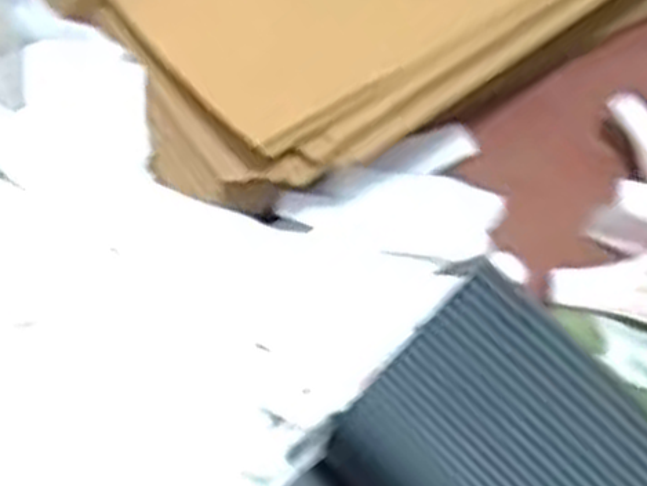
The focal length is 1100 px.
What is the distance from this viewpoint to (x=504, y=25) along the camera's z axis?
49.9 centimetres

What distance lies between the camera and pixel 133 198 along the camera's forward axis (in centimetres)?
51.8

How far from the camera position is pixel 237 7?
67.1 cm

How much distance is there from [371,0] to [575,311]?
0.277 meters

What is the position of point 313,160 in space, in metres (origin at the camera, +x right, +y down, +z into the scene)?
(-0.004, -0.035, 0.464)

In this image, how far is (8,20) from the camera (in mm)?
565

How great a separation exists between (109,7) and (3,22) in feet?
0.237

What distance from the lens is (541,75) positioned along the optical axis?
611mm

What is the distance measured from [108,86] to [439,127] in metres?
0.174

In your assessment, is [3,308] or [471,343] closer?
[471,343]

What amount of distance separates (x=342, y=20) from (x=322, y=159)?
0.279m

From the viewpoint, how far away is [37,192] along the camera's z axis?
51.9 centimetres

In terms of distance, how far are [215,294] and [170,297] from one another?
2.1 centimetres

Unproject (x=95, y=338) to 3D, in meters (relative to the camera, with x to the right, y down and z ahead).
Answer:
(-0.106, 0.045, 0.506)

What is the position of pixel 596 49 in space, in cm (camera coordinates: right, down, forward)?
(14.7, -10.6, 62.2)

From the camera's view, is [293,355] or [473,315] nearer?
[473,315]

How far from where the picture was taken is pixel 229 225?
20.83 inches

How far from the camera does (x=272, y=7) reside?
0.689m

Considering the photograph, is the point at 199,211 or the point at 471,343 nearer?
the point at 471,343

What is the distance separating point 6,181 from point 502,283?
0.939 feet

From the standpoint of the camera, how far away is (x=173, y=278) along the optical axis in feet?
1.690
